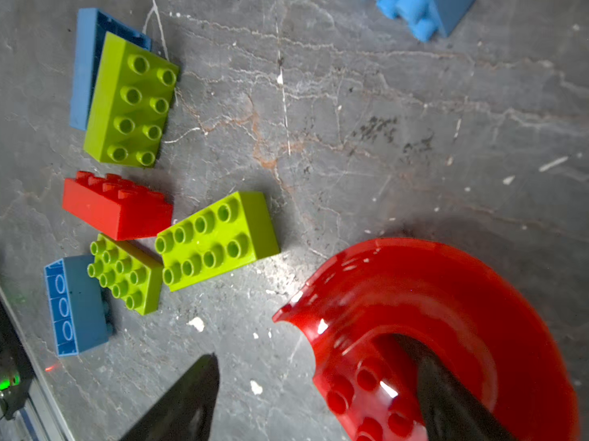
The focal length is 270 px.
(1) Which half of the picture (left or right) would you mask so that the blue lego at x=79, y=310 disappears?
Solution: left
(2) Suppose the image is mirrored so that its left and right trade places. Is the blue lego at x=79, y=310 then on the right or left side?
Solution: right
